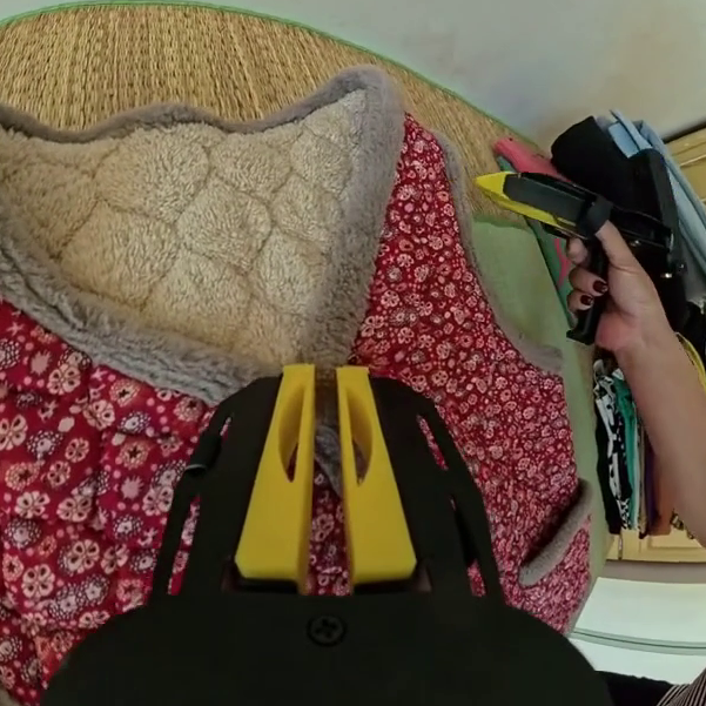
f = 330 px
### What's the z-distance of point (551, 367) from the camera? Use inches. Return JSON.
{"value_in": 11.5}

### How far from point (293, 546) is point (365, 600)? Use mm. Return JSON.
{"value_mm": 22}

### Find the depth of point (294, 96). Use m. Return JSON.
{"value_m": 0.248}

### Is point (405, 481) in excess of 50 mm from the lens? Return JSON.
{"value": true}

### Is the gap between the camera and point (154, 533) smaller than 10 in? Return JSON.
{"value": true}

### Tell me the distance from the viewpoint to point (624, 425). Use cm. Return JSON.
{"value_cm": 49.2}

